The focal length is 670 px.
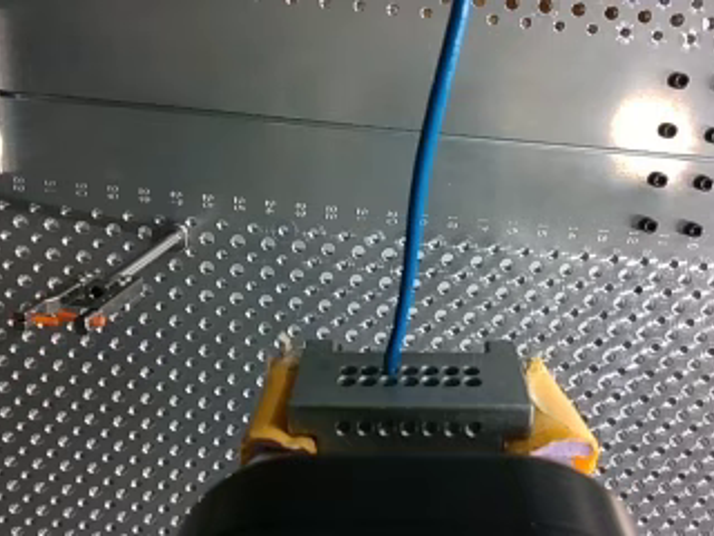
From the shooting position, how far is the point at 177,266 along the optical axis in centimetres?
46.1

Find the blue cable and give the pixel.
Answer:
(422, 190)

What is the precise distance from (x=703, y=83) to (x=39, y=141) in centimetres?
41.5

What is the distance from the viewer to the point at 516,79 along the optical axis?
411 millimetres

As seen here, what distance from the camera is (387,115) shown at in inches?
16.60

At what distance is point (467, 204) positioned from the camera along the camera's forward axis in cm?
43.5

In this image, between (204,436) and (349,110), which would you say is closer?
(349,110)

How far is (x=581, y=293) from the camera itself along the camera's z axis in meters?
0.447

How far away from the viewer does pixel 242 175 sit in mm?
438

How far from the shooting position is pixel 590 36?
1.319 ft

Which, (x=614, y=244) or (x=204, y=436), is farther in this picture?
(x=204, y=436)

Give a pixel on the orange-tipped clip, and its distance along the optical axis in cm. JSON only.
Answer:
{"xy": [92, 295], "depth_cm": 32.5}

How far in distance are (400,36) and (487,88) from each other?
61 millimetres

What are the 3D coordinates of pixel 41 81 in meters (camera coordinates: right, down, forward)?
(-0.192, -0.114, 0.429)

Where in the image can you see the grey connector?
[411, 391]

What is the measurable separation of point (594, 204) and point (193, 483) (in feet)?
1.145

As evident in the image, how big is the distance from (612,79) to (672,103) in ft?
0.136

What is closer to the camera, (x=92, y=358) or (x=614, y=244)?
(x=614, y=244)

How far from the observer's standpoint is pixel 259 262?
17.85 inches

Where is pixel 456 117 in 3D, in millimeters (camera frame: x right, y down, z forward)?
(62, -94, 419)
